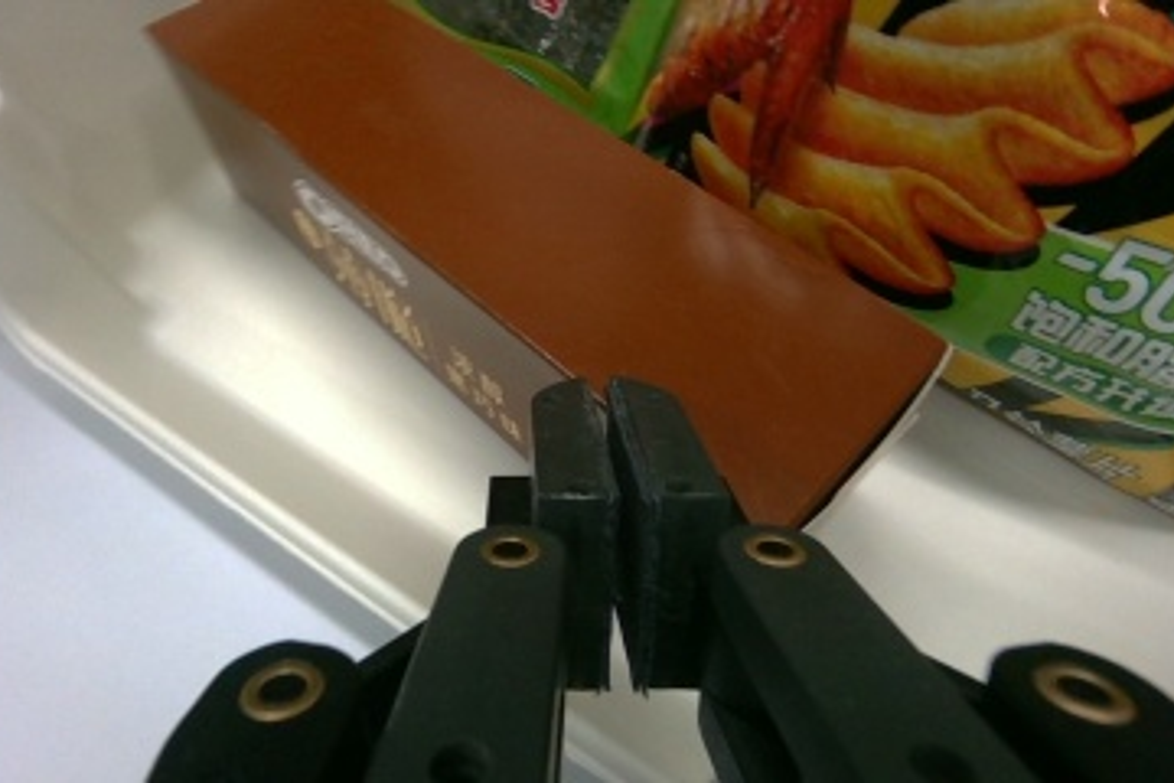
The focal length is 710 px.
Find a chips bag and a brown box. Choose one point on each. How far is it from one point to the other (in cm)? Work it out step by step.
Chips bag: pixel (1022, 181), depth ≈ 11.5 cm
Brown box: pixel (614, 246), depth ≈ 12.7 cm
Gap across the image ≈ 6.6 cm
Depth gap = 12.7 − 11.5 = 1.2 cm
Distance = √(gap across the image² + depth gap²) = √(6.6² + 1.2²) = 6.7 cm
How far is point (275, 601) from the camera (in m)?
0.149
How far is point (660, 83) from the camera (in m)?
0.164
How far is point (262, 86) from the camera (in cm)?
15.8
